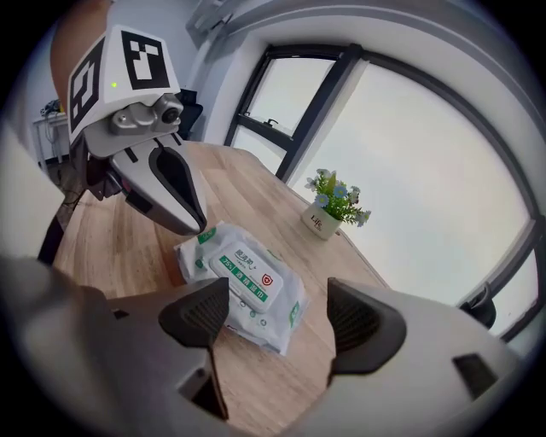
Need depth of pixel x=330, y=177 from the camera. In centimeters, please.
Close to 39.3 cm.
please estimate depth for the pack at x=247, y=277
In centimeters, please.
Depth: 15.9 cm.
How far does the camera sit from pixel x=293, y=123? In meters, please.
Roughly 0.870 m.
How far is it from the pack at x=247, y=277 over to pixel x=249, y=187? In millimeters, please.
I get 332 mm.
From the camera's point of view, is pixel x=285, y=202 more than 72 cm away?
No.
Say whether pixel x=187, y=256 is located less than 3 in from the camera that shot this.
No.
